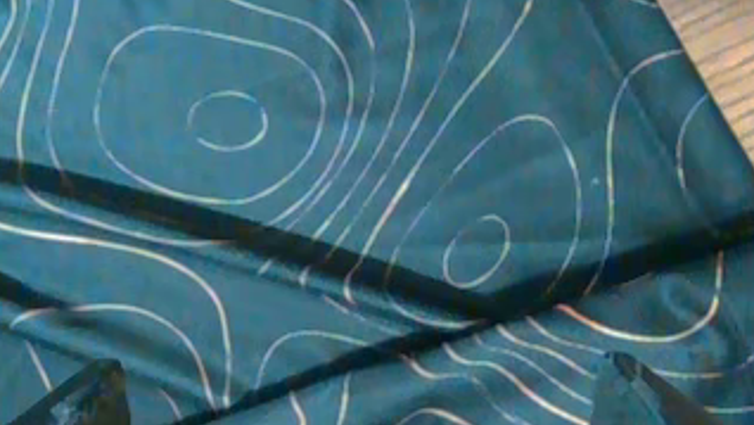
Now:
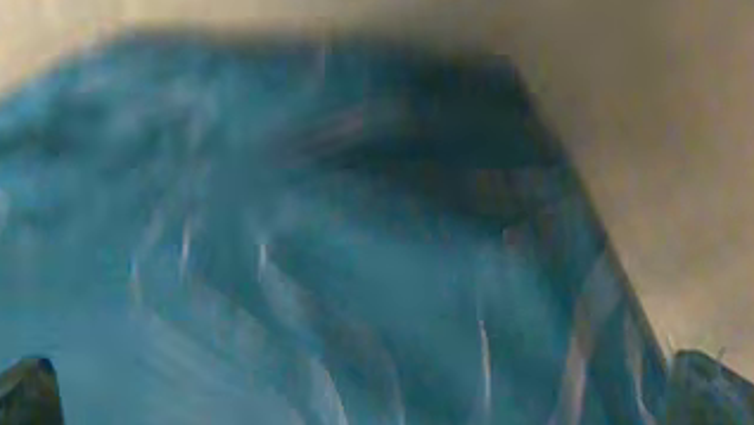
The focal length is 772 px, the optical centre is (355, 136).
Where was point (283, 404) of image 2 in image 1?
[305, 26]
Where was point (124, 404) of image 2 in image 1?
[188, 56]
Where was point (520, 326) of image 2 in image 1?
out of view
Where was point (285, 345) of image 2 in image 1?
out of view
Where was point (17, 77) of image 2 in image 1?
out of view
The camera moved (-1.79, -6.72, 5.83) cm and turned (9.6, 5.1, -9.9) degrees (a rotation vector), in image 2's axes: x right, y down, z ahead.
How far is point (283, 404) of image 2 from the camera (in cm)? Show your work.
Same point in image 1: (305, 26)
Lens distortion: small
Corrected for the turn = (305, 26) rotated by (-9.6, -5.1, 9.9) degrees = (245, 142)
Disparity in y = 142 - 404 = -262 px
Pixels from centre = 142 - 136 = 6 px
Depth = (focal length * move down - pixels from centre * move ahead) / disparity = (772 * (-6.72) - 6 * 5.83) / (-262) = (-5187.84 - 34.98) / (-262) = -5222.82 / (-262) = 19.9 cm
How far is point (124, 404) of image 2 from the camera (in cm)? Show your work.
Same point in image 1: (188, 56)
Lens distortion: small
Corrected for the turn = (188, 56) rotated by (-9.6, -5.1, 9.9) degrees = (121, 151)
Disparity in y = 151 - 404 = -253 px
Pixels from centre = 151 - 136 = 15 px
Depth = (focal length * move down - pixels from centre * move ahead) / disparity = (772 * (-6.72) - 15 * 5.83) / (-253) = (-5187.84 - 87.45) / (-253) = -5275.29 / (-253) = 20.9 cm
